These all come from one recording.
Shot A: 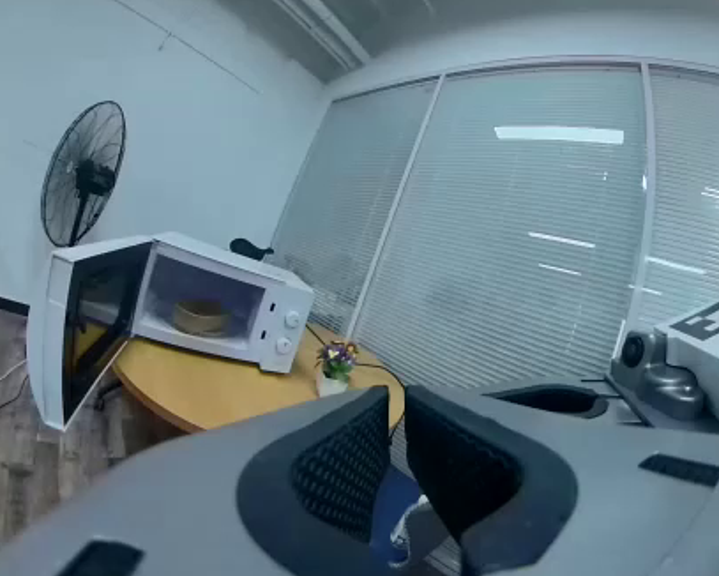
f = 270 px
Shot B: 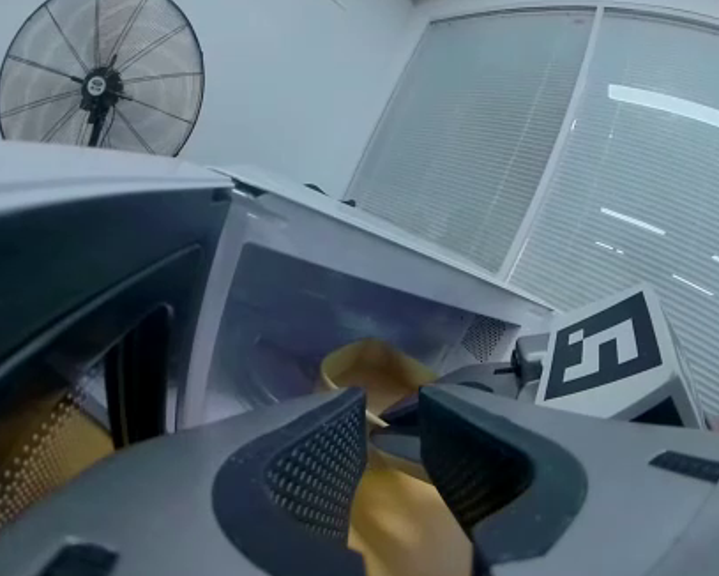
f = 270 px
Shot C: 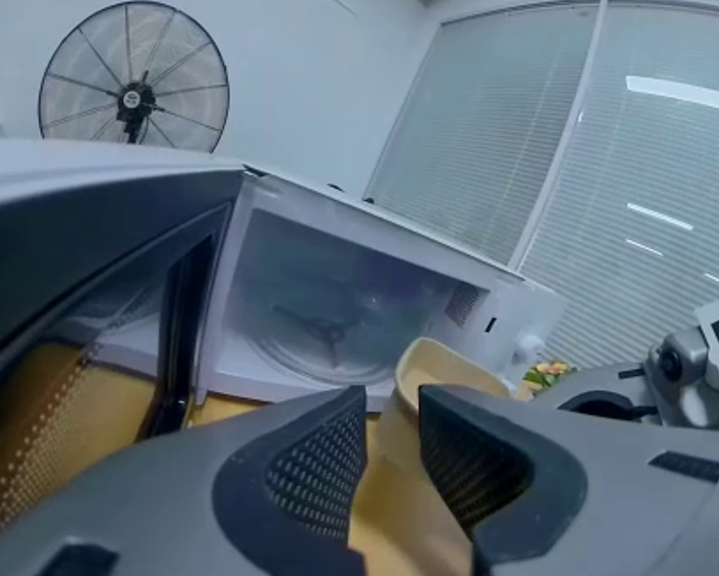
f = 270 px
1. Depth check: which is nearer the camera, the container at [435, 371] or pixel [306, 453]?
Pixel [306, 453]
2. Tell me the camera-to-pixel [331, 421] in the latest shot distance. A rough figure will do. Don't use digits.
Eighty-nine millimetres
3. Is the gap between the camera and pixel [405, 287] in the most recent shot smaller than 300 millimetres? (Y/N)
N
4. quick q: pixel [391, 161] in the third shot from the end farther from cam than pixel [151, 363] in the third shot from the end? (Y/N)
Y
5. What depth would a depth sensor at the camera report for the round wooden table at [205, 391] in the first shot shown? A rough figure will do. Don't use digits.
Five hundred twenty-three millimetres
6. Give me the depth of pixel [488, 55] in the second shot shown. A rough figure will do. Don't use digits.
Nine hundred sixty-one millimetres
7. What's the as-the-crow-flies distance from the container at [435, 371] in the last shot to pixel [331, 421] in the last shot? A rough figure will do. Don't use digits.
Two hundred thirty-three millimetres
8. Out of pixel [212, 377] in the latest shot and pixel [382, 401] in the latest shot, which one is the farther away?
Pixel [382, 401] in the latest shot
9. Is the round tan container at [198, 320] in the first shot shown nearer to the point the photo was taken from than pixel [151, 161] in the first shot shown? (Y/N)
Y
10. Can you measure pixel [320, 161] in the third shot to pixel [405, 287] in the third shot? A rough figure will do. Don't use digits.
One thousand three hundred fifty millimetres
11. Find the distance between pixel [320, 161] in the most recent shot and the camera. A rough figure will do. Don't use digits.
One thousand five hundred twelve millimetres
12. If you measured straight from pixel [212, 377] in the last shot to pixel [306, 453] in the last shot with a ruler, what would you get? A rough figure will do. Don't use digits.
Two hundred thirty-nine millimetres
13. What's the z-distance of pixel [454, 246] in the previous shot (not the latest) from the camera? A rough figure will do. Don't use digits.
One thousand fifty-eight millimetres
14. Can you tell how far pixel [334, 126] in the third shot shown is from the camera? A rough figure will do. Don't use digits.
One thousand four hundred fifty-three millimetres
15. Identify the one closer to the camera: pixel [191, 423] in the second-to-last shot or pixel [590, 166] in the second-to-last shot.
Pixel [191, 423] in the second-to-last shot
